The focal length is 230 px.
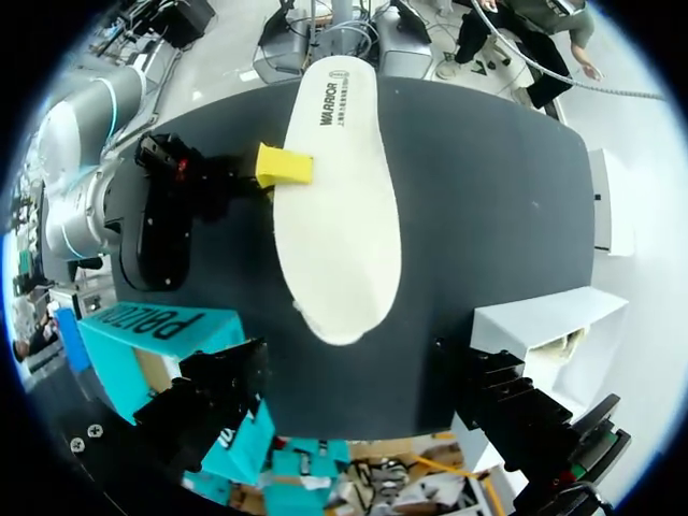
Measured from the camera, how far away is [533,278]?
0.33 metres

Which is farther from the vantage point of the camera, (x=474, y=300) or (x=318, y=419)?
(x=318, y=419)

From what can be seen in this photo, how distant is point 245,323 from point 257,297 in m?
0.05

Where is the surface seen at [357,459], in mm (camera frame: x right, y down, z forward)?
(48, 1363, 1154)

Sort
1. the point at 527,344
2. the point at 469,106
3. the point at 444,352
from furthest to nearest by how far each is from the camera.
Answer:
1. the point at 469,106
2. the point at 527,344
3. the point at 444,352

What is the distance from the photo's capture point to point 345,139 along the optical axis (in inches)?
5.73

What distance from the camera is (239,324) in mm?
321

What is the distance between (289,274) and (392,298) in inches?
2.65

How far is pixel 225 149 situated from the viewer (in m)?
0.28

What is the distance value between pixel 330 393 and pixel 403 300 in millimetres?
209

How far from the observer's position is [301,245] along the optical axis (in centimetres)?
14.1

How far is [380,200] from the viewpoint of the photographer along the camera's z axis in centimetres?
14.6

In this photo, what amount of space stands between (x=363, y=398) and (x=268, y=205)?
354mm

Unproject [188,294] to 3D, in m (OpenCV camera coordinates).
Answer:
(-0.279, 0.051, 0.318)

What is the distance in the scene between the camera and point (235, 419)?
0.06 m

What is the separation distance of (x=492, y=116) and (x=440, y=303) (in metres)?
0.34

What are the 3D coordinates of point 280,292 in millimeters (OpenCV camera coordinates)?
(-103, 41, 320)

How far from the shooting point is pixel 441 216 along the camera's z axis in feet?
1.01

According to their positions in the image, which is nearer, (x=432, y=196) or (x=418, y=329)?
(x=432, y=196)

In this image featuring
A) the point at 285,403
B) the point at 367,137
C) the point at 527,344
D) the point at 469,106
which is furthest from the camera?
the point at 285,403

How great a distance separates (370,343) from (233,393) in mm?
292

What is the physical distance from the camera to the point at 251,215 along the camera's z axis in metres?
0.30

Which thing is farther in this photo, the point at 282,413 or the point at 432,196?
the point at 282,413
